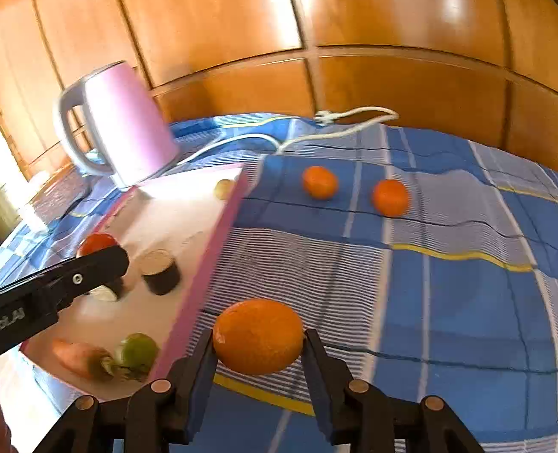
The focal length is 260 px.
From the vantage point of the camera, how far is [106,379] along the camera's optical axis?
0.14m

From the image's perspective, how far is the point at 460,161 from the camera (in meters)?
0.32

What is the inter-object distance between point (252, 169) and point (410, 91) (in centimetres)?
32.7

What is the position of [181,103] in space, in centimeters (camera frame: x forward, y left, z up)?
(55.0, 22.2, 30.2)

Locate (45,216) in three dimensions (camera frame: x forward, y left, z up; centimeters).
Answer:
(42.1, 52.0, 4.7)

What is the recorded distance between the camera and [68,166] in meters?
0.49

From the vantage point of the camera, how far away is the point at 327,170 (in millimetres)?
285

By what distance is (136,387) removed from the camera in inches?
5.62

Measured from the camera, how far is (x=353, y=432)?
5.7 cm

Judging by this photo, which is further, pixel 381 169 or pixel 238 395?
pixel 381 169

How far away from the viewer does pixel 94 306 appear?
0.702 ft

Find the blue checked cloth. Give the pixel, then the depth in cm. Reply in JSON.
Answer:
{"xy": [457, 292], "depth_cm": 17.2}

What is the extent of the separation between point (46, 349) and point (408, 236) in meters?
0.39

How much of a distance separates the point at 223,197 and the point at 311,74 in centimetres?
31.7

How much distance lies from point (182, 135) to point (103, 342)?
0.51 meters

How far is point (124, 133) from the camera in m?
0.37

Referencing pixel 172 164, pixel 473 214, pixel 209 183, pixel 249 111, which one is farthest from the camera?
pixel 249 111
